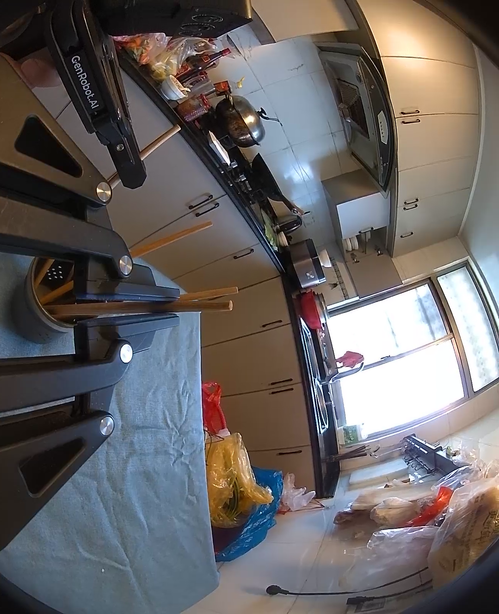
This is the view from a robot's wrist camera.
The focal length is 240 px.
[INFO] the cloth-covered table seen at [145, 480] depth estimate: 0.25 metres.
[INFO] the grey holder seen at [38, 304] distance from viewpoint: 0.14 metres.
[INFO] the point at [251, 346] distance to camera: 1.45 metres.
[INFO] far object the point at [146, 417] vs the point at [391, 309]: The point at [391, 309].
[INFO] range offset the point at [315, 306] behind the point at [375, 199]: 0.36 metres.
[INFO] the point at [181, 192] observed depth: 0.94 metres.
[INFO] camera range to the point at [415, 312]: 1.58 metres.
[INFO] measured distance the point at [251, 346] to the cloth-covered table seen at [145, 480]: 1.23 metres.
